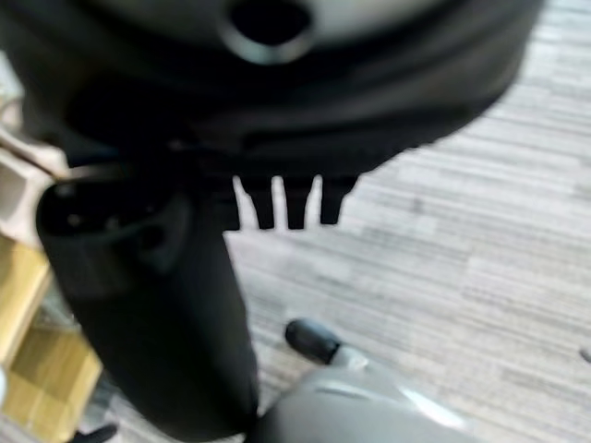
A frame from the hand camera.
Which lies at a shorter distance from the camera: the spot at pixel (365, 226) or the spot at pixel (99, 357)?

the spot at pixel (99, 357)

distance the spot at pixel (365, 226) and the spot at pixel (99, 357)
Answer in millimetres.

about 544 mm

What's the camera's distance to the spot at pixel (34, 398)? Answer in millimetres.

about 498 mm

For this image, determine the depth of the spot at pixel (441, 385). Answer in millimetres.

about 481 mm

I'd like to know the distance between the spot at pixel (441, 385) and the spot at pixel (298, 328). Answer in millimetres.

about 265 mm

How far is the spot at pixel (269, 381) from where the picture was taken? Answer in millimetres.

about 541 mm

